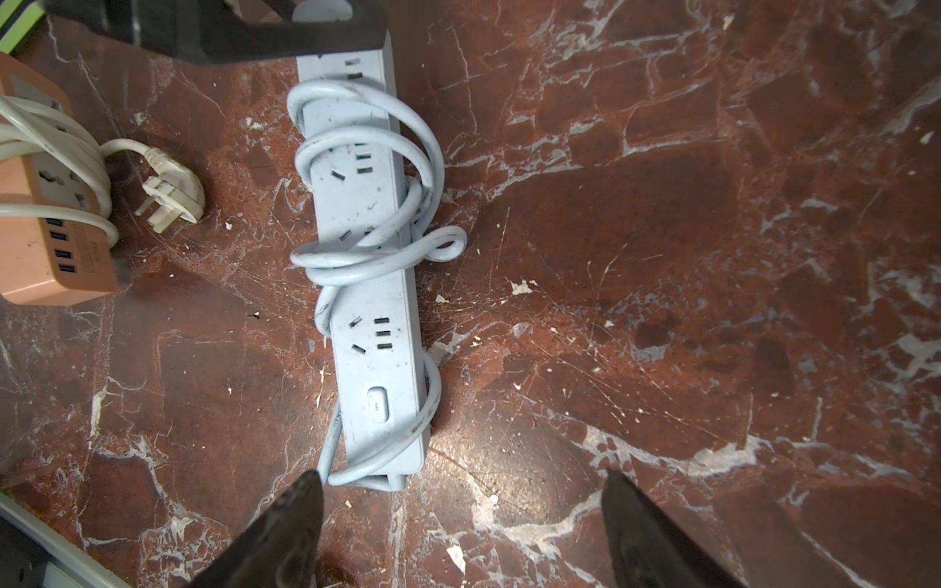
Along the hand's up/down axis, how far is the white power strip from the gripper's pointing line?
The TCP, moving up or down in the tool frame to center on the white power strip, needs to go 65 mm up.

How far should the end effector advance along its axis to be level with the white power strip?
Ignoring sideways offset, the white power strip is ahead of the fingertips along the approach axis by 111 mm.

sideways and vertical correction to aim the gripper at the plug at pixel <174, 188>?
To aim the arm at the plug at pixel <174, 188>, jog it 208 mm to the left and 46 mm up.

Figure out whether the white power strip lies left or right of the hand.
To reach the white power strip, the hand has to go left.

